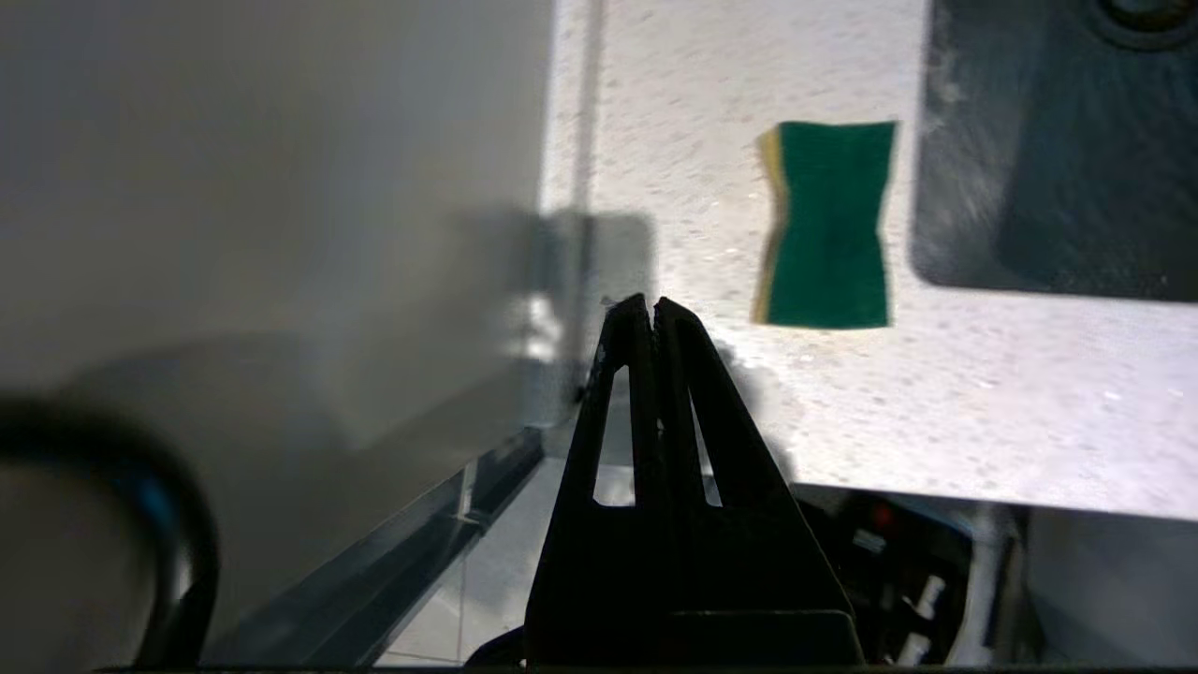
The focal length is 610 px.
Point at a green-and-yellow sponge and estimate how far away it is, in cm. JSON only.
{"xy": [825, 225], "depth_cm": 28.1}
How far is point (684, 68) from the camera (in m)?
0.293
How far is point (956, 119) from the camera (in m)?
0.485
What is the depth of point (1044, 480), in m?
0.276
